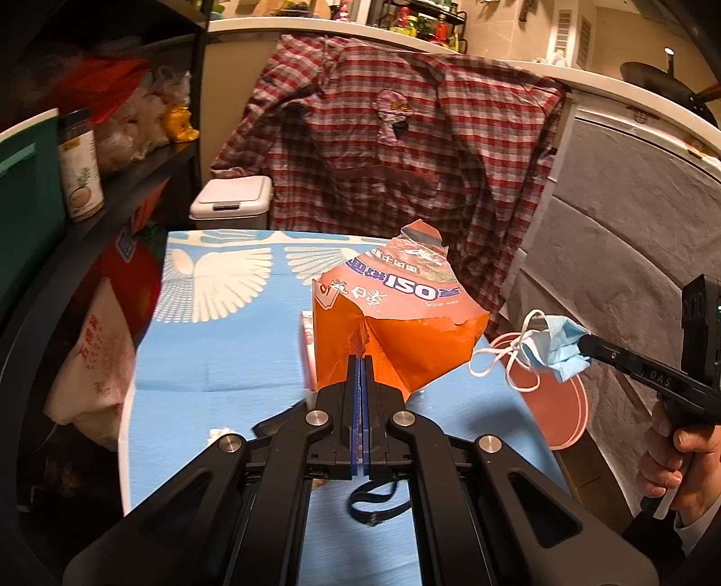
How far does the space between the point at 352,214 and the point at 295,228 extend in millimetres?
182

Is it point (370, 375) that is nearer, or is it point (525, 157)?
point (370, 375)

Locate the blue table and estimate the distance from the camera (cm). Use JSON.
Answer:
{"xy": [216, 361], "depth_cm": 28.0}

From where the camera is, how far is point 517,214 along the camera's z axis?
1.898ft

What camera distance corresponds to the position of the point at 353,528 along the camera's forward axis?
177 millimetres

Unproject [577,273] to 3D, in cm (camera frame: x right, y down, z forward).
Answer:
(43.5, -4.0, 43.0)

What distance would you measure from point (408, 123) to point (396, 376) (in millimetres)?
663

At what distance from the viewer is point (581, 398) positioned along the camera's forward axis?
37.4cm

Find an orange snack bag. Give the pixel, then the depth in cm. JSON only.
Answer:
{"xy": [397, 320], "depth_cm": 13.4}

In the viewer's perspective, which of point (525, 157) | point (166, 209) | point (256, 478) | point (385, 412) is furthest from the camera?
point (166, 209)

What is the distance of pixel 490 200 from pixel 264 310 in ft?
1.746

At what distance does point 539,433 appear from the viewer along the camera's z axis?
263 millimetres

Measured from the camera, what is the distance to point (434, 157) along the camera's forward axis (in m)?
0.628

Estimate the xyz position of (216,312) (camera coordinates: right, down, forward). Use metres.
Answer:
(-0.197, 0.026, 0.342)

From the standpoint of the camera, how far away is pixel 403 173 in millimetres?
664

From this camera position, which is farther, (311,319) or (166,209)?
(166,209)

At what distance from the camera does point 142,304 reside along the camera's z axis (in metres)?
0.442

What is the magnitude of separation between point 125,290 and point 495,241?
32.33 inches

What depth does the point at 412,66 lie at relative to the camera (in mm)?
508
